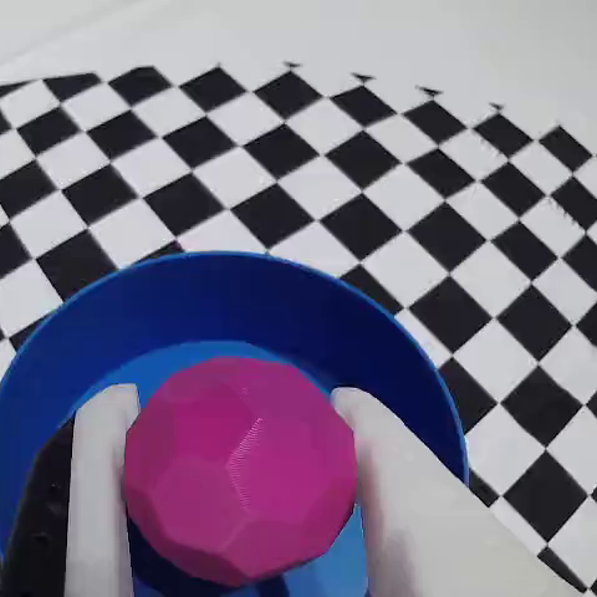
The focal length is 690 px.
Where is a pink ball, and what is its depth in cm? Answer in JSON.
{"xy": [240, 473], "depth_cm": 8.3}
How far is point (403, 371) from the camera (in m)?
0.154
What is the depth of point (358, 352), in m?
0.168
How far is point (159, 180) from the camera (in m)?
0.221
